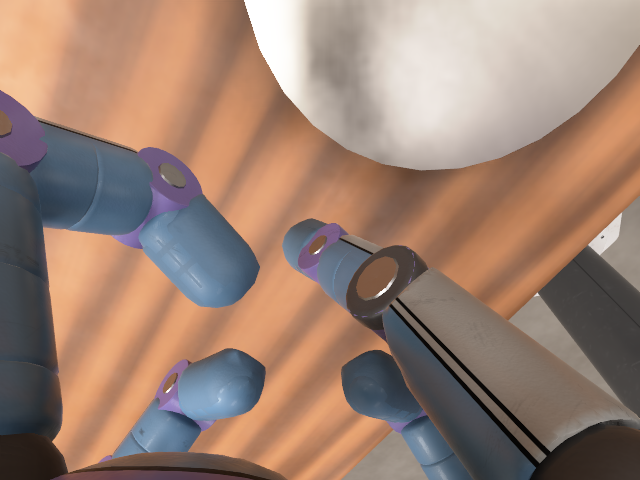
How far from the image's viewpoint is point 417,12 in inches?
5.88

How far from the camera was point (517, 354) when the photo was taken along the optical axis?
6.6cm

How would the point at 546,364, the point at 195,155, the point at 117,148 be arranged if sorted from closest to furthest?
1. the point at 546,364
2. the point at 117,148
3. the point at 195,155

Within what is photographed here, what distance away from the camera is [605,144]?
218 mm

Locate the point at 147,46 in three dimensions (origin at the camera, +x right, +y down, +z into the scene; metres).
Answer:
(-0.076, -0.085, 0.184)

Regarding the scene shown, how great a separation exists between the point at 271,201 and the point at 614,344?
29.57 inches

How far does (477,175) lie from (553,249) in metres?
0.075

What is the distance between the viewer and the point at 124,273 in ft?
0.810

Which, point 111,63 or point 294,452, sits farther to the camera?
point 294,452

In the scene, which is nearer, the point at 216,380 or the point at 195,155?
the point at 216,380

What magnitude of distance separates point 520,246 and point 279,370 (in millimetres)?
180

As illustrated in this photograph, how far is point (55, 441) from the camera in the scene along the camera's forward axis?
328 millimetres

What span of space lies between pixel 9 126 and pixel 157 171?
33 mm

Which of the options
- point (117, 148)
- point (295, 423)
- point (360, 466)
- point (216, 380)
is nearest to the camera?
point (117, 148)

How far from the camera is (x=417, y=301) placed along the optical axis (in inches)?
3.39

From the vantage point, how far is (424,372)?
2.96 inches

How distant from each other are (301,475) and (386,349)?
0.547 feet

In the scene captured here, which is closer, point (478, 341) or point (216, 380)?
point (478, 341)

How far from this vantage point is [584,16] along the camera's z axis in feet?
0.500

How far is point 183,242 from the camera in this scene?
0.105 metres

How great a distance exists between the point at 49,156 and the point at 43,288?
0.030 m

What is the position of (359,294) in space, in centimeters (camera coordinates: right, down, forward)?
(1.0, 1.3, 10.2)

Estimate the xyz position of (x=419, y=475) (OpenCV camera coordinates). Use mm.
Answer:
(436, 1031, 1826)
